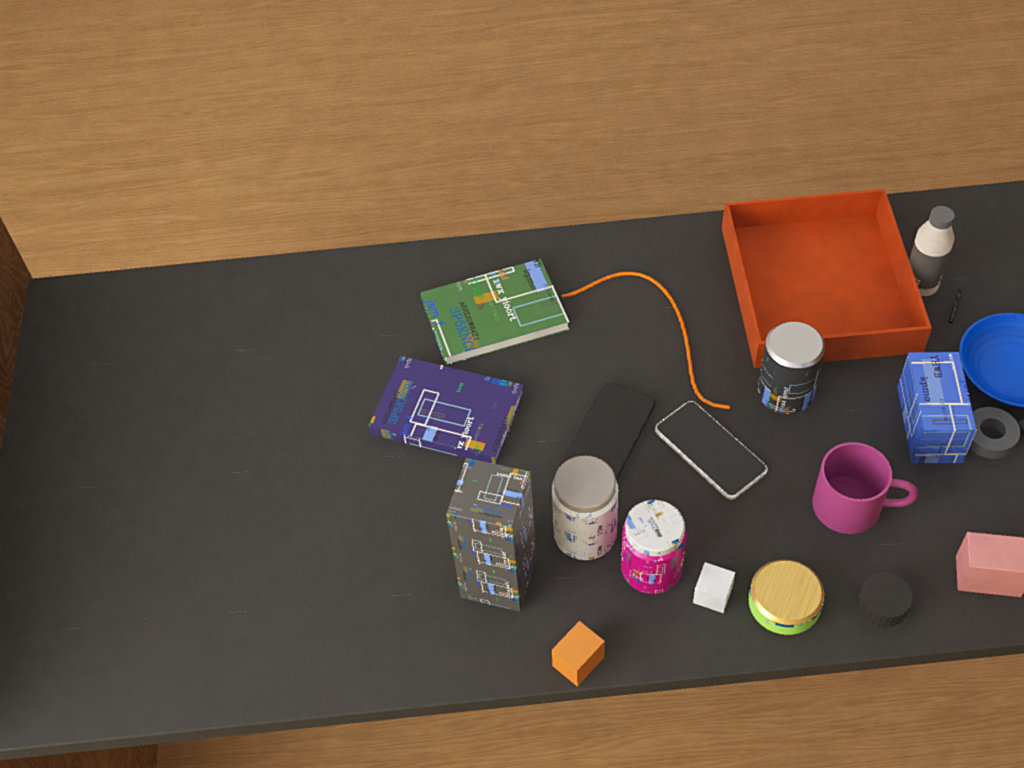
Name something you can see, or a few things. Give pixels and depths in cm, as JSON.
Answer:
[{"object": "can", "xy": [790, 367], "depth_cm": 165.3}, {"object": "box", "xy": [492, 533], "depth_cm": 144.9}]

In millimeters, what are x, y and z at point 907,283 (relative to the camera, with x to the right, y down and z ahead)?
(541, -137, 1813)

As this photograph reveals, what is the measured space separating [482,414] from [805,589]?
1.543 ft

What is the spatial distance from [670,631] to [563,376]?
395mm

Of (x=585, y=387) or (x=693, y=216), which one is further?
(x=693, y=216)

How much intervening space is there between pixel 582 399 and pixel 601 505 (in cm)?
26.6

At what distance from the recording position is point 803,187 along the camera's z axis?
3.083m

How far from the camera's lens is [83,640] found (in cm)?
159.7

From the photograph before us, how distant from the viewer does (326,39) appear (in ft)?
11.381

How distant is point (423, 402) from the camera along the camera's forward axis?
1755mm

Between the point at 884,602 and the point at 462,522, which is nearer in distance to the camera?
the point at 462,522

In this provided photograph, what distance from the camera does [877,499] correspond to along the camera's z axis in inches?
61.99

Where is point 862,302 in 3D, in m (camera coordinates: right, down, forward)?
(0.486, -0.113, 1.838)

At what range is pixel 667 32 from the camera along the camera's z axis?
342.2 centimetres

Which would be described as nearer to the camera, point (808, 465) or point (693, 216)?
point (808, 465)

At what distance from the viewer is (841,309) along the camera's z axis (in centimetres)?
183.2

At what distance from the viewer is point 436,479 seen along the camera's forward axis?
5.598 ft

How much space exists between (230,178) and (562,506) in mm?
1908
